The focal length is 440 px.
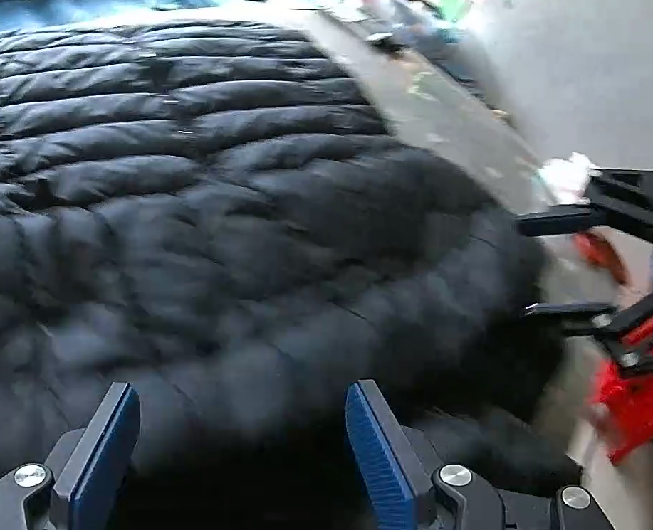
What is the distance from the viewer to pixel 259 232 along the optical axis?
0.241 metres

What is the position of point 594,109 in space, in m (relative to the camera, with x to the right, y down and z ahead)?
(1.134, -0.618, 1.467)

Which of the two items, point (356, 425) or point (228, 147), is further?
point (228, 147)

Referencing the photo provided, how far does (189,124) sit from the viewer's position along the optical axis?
0.351 metres

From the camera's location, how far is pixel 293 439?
0.170 metres

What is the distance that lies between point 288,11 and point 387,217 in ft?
1.920

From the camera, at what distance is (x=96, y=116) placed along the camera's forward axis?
0.306 metres

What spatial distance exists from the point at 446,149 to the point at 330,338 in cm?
46.4

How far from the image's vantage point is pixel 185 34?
437 mm

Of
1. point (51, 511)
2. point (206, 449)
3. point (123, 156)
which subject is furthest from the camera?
point (123, 156)

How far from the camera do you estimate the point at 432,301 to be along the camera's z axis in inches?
9.77

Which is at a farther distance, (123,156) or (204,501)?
(123,156)

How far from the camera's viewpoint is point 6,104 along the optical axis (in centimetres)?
27.0

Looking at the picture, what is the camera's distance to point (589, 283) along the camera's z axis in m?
0.573

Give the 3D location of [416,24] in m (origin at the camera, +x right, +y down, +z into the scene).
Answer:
(0.391, -0.930, 1.511)

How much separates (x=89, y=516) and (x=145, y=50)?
446 mm

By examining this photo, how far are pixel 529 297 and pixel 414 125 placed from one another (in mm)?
367

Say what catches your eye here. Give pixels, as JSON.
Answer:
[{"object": "black quilted puffer jacket", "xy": [171, 222]}]
